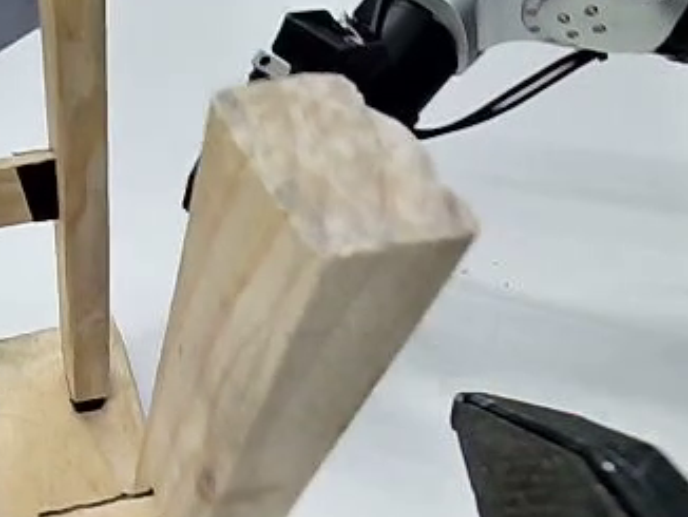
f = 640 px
Query: How far does the spot at pixel [562, 359] lie from the point of view of this shot? Reply in plain English.
Result: The camera sees the spot at pixel [562, 359] at a depth of 404 mm.
Query: distance from camera to the spot at pixel [60, 416]? Reply in plain English.
Result: From the lens, the spot at pixel [60, 416] is about 305 mm away.
Query: Tell me if the spot at pixel [632, 264] is nearer to the camera than 1000 mm. (Y/N)
Result: Y
Query: Quick check: how far is the spot at pixel [30, 416] from the spot at pixel [22, 475]? Reply in plain English.
Result: Between the spot at pixel [30, 416] and the spot at pixel [22, 475], the distance is 38 mm.
